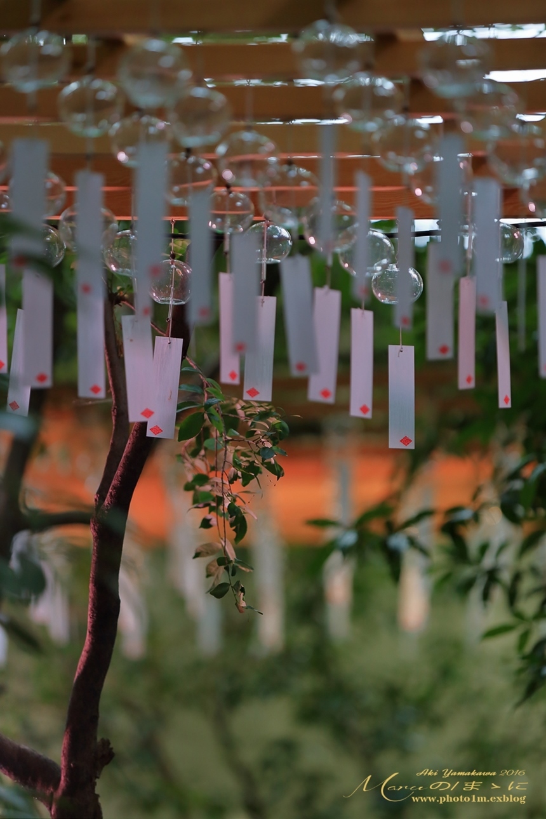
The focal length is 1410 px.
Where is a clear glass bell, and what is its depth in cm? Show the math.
Position in the image: (331, 51)
Opposite edges: (292, 50), (372, 51)
Size in the image = √((372 − 292)² + (51 − 50)²) = 80 px
Real size ≈ 7.5 cm
Distance from the camera = focal length × real size / size in the image = 1410 × 7.5 / 80 = 132.2 cm
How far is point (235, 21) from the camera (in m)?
1.435
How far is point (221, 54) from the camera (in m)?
1.560
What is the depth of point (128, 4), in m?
1.426
